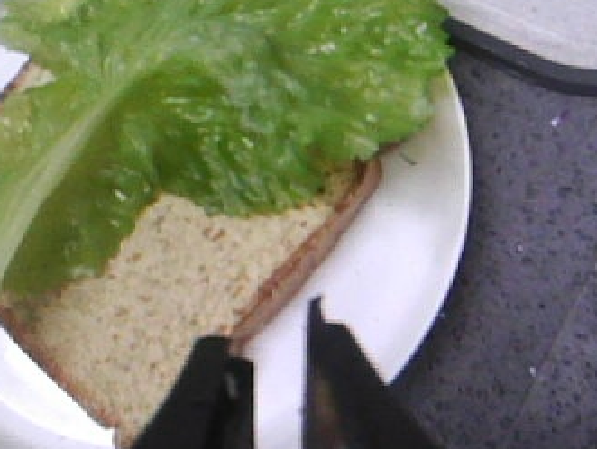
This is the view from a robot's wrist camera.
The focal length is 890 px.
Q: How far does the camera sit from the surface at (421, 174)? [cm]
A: 25.4
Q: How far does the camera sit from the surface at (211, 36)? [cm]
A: 23.0
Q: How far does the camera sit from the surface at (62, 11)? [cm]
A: 26.0
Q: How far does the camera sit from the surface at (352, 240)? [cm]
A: 25.9
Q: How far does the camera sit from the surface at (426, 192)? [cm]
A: 25.3
